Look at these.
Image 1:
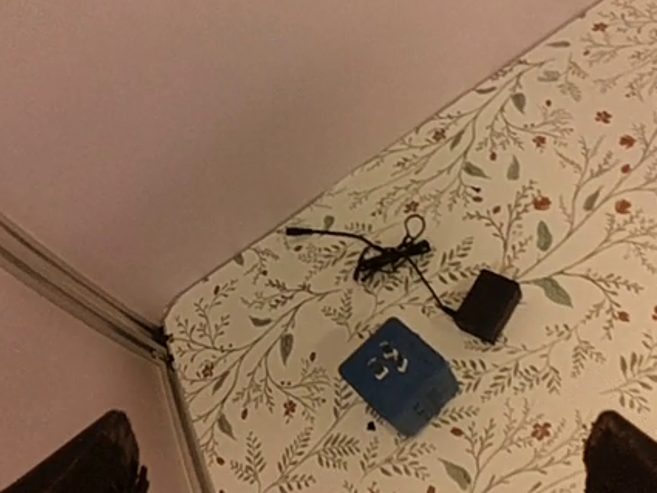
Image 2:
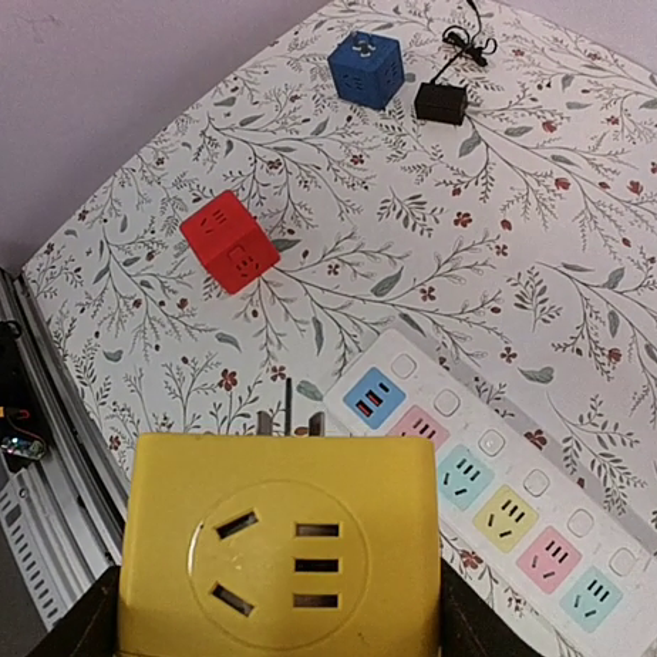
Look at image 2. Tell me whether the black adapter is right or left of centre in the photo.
right
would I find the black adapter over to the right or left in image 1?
right
